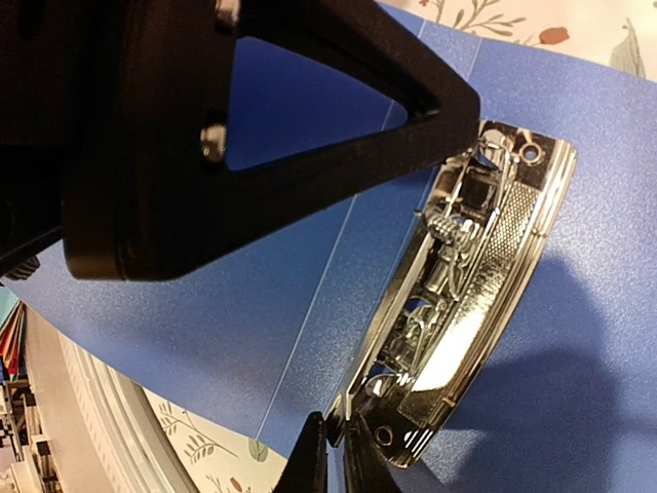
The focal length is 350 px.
How far away does the spot at (392, 96) sit from the point where this was shot?
=> 7 centimetres
How far into the scene is the spot at (353, 283), counting from the camera?
=> 10 centimetres
Which has more distance from the camera: the spot at (492, 74) or the spot at (78, 424)?
=> The spot at (78, 424)
Measure the spot at (469, 359) to the spot at (492, 74), straight line.
=> 8 centimetres
